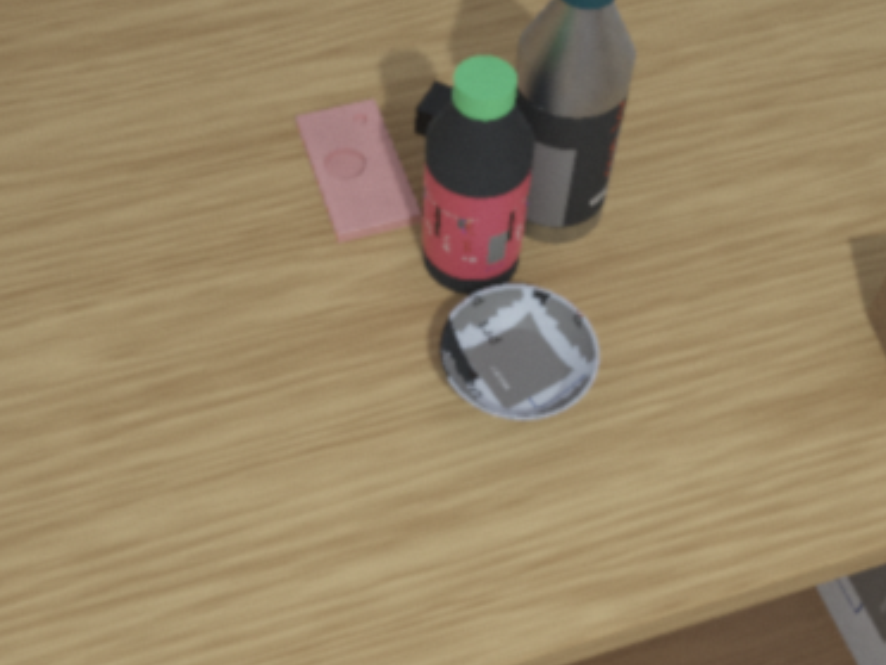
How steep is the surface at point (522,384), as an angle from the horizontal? 0°
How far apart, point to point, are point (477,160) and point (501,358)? 0.11m
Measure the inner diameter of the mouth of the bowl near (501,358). 0.08m
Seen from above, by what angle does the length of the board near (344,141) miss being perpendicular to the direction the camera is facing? 72°
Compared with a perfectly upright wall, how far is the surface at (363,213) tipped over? 89°
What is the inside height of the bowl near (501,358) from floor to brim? 0.02m
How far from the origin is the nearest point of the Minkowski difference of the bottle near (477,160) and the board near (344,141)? 0.01m
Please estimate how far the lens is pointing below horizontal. 57°
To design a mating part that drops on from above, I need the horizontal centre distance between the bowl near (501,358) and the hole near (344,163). 0.17m
